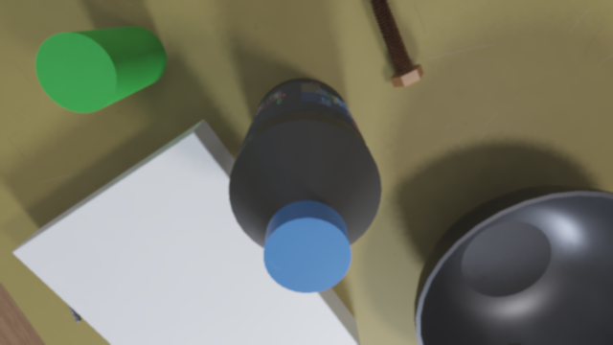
<question>Is the bolt @ (396, 46) located more distant from the camera compared to the cylinder @ (99, 66)? Yes or no?</question>
<answer>yes</answer>
<question>Do you think the bottle @ (306, 178) or the box @ (176, 261) is closer to the camera?</question>
<answer>Looks like the bottle.</answer>
<question>Measure the straight-line distance from the box @ (176, 261) to the bottle @ (306, 178). Report lengths in cm.</question>
<answer>Estimated: 17.8 centimetres.</answer>
<question>How far is pixel (131, 304) away from the cylinder @ (99, 66) (cm)?</question>
<answer>Approximately 19.0 centimetres.</answer>
<question>What's the depth to pixel (529, 167) (cm)?</question>
<answer>I'd estimate 30.6 centimetres.</answer>
<question>How far does pixel (35, 25) lie from the point of view of this shot (cm)?</question>
<answer>Looks like 26.3 centimetres.</answer>
<question>Depth order question: does pixel (258, 34) come after pixel (327, 330) going away from the camera? Yes or no?</question>
<answer>no</answer>
<question>the depth at pixel (528, 20) (cm)?</question>
<answer>Roughly 26.7 centimetres from the viewpoint.</answer>
